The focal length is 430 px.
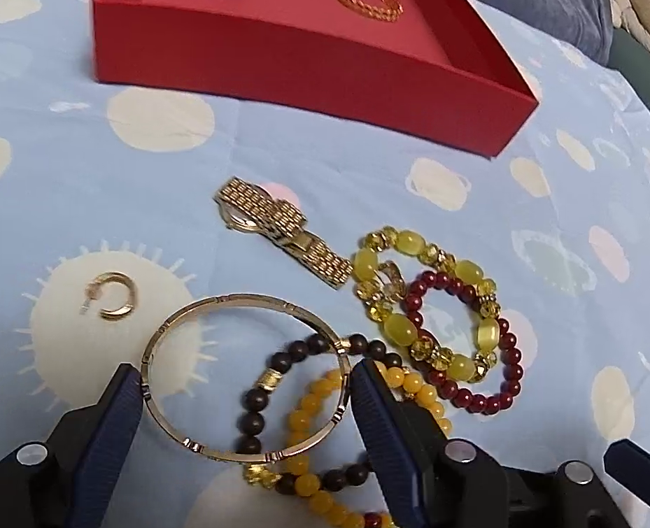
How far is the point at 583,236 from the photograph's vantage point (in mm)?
257

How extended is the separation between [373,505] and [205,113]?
18.6 cm

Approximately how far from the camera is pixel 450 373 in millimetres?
164

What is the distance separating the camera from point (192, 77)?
0.192 m

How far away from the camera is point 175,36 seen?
16.9 centimetres

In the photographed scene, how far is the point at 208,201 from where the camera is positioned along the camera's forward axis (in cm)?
17.1

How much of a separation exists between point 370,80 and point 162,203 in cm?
11.9

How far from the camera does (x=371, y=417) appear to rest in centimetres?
10.3

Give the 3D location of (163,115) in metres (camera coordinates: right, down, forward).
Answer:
(-0.075, -0.071, 0.186)

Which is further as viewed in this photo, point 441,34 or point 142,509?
point 441,34

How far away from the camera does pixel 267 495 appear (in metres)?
0.125

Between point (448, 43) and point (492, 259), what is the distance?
19.9 centimetres

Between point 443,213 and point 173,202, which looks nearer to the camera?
point 173,202

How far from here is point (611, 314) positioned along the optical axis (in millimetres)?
231

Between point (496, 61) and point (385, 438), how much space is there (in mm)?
255

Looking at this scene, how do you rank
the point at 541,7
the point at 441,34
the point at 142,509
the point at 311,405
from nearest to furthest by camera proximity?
1. the point at 142,509
2. the point at 311,405
3. the point at 441,34
4. the point at 541,7

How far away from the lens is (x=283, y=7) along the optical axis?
0.896 ft

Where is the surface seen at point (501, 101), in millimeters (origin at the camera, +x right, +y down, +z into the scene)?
(102, -88, 215)

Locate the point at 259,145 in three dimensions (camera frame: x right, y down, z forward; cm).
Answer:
(-3.0, -5.6, 19.6)

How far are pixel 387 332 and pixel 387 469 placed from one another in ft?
0.266

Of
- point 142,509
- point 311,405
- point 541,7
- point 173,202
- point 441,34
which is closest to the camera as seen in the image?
point 142,509
